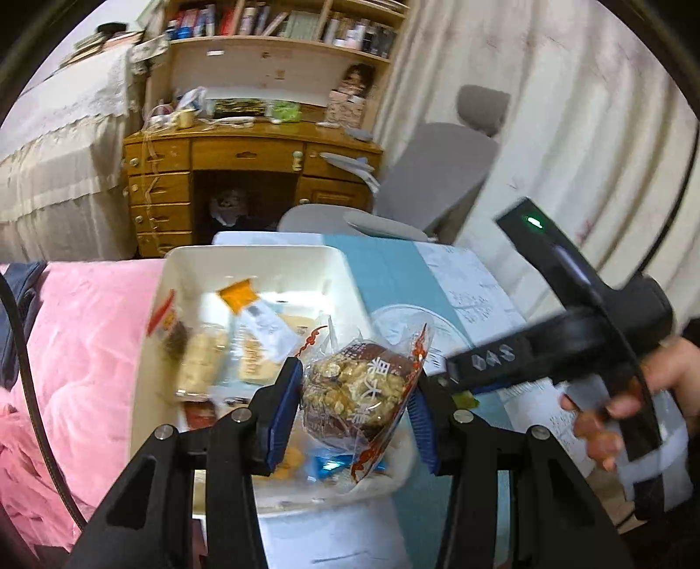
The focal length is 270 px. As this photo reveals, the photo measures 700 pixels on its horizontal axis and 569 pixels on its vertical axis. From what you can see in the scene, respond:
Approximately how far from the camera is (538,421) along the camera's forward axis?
0.344 metres

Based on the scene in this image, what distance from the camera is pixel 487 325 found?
0.490 m

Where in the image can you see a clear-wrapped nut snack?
(359, 394)

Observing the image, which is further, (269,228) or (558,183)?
(269,228)

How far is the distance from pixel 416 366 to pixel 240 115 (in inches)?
55.65

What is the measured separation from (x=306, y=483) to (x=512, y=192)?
2.352ft

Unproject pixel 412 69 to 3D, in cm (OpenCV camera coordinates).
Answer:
(27.4, -97.7, 82.3)

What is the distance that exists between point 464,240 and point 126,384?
88.9cm

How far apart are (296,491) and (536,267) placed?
25.3cm

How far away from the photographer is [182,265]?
12.68 inches

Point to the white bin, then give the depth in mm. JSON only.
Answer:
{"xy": [341, 267], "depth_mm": 366}

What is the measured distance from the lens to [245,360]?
0.284m

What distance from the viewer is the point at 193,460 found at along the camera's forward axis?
6.0 centimetres

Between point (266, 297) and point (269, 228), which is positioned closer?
point (266, 297)

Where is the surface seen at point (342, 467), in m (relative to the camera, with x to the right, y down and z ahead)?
(-0.006, 0.165, 0.224)

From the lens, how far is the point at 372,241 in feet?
1.948

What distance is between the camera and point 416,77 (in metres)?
0.823

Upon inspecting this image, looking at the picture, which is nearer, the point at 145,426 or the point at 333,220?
the point at 145,426

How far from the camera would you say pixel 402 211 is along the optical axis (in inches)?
34.99
